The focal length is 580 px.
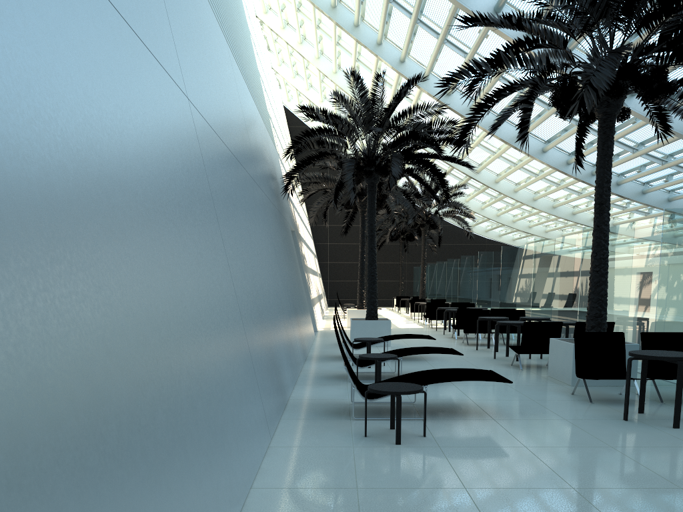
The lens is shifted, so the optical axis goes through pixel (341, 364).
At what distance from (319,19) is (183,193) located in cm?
2170

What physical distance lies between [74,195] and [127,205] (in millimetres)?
631

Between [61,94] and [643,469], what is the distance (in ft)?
16.0

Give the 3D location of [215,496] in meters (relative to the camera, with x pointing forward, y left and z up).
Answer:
(3.42, 0.74, -0.78)

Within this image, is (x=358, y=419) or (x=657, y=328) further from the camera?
(x=657, y=328)

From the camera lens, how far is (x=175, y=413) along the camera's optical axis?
3.03 metres

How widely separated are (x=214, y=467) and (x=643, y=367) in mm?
5543

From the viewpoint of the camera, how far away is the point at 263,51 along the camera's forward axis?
963 inches

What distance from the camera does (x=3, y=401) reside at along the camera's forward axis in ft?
5.27

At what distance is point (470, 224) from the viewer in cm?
3825

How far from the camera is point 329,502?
162 inches

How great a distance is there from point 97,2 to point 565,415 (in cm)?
603

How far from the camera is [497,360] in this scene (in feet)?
39.0

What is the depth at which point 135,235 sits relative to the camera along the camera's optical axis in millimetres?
3022

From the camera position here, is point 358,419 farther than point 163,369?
Yes

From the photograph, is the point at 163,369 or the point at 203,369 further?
the point at 203,369

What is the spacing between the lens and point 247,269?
6666 millimetres

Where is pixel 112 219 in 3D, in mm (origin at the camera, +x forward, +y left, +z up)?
(2738, 1079, 681)

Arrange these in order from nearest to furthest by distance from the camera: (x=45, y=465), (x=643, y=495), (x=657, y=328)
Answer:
1. (x=45, y=465)
2. (x=643, y=495)
3. (x=657, y=328)

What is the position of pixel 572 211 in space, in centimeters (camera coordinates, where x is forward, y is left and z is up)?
(2631, -1046, 690)

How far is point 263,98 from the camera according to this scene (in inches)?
671

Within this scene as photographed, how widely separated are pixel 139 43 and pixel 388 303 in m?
35.8

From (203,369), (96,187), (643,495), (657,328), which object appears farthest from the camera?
(657,328)
